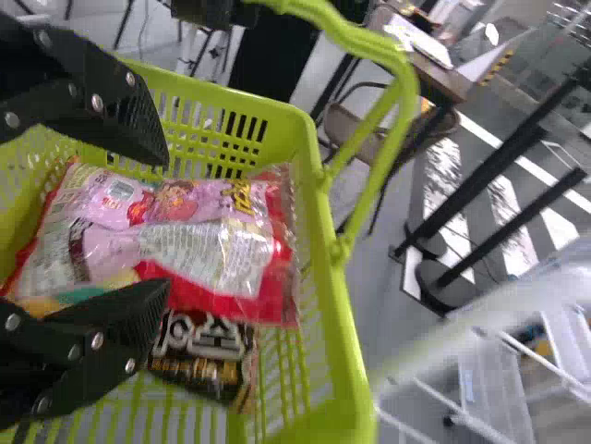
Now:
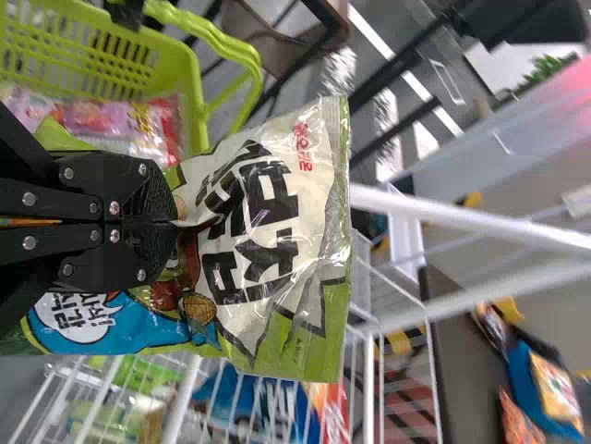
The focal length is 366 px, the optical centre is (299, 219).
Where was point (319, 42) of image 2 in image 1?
[432, 124]
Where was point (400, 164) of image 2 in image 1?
[533, 255]
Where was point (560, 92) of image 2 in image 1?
out of view
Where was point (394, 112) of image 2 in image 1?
[513, 198]
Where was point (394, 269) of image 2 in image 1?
[570, 394]
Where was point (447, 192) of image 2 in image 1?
out of view
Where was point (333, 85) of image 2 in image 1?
[439, 176]
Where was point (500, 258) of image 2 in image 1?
out of view
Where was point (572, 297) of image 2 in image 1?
out of view
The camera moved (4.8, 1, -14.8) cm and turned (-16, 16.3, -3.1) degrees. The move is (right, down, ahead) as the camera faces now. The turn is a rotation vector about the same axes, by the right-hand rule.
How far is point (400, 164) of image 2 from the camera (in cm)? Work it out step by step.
Same point in image 1: (533, 255)
Lens distortion: small
With the camera's turn undone = (533, 255) rotated by (16, -16.3, 3.1) degrees = (407, 162)
Parallax in x = 407 − 400 = 7 px, too small to triangulate
Depth by eye ≈ 343.7 cm
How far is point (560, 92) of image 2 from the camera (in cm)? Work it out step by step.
Same point in image 1: out of view, so can't triangulate
Depth by eye ≈ 176.6 cm
